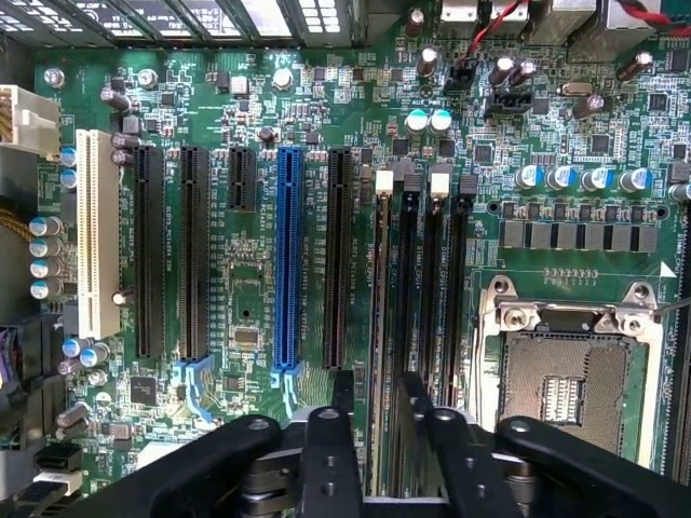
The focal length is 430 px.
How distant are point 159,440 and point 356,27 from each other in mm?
195

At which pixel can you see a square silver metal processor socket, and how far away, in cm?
(567, 378), 17.5 cm

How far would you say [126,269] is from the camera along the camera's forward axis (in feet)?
0.61

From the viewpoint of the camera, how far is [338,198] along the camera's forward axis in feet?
0.56

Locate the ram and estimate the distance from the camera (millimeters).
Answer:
(379,302), 176 millimeters

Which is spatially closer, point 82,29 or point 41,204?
point 82,29

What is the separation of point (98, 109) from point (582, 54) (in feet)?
0.66

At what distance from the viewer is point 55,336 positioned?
185 mm

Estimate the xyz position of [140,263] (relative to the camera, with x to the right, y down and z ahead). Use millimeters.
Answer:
(-86, 0, 179)

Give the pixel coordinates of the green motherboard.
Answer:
(243, 302)

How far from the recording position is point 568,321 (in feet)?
0.57

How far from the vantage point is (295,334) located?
17.8cm

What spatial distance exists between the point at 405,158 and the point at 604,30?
0.259 ft

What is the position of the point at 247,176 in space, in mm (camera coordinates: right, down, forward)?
(-40, -36, 174)

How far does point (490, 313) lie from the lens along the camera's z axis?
0.576 feet

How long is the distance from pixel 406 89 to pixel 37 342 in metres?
0.19

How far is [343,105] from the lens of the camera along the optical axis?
0.18 metres

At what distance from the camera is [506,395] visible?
0.583ft
